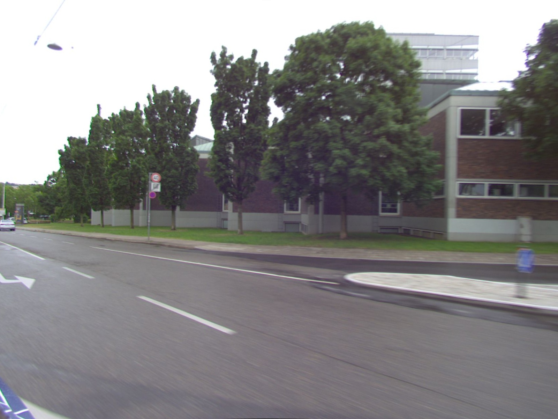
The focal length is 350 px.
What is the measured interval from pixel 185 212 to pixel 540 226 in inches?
1301

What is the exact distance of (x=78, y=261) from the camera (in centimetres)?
1231

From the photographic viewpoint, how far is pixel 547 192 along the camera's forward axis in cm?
2172

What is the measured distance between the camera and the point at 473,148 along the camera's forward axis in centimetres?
1975

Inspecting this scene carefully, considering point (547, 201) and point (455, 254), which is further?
point (547, 201)

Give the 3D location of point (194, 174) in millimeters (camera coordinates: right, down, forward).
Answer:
(-8614, -3452, 35132)

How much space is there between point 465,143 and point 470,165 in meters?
1.24

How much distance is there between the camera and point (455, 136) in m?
19.7

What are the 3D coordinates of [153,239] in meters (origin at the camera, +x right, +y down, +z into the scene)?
(-9.51, 2.16, 26.07)

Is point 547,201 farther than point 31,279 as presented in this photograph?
Yes

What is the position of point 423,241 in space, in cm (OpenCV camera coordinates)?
(773, 168, 1881)

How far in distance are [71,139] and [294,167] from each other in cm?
4956

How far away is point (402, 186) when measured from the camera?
18.5 m

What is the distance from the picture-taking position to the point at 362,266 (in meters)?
11.7

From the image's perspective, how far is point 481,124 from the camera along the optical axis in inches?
917

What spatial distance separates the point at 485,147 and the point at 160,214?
1565 inches

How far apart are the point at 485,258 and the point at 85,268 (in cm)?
1404

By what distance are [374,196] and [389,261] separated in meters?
9.37

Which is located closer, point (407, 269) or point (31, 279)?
point (31, 279)

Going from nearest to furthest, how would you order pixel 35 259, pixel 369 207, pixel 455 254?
pixel 35 259, pixel 455 254, pixel 369 207

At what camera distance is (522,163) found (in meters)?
19.8

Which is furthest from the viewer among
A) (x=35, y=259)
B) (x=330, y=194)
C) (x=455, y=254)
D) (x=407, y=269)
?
(x=330, y=194)

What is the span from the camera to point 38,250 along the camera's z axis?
17057mm
